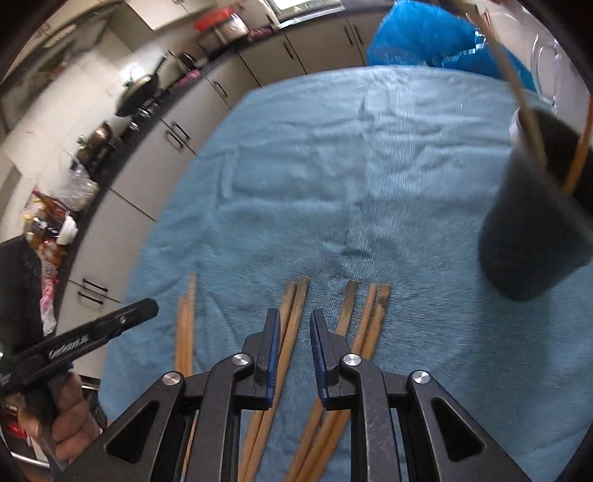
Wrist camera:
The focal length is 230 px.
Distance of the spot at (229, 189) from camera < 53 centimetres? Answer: Yes.
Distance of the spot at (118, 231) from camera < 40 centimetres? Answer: No.
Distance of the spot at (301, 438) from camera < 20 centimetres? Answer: Yes.
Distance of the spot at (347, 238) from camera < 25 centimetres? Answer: Yes.
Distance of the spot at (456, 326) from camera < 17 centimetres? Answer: Yes.
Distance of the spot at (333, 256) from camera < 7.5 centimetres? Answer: No.
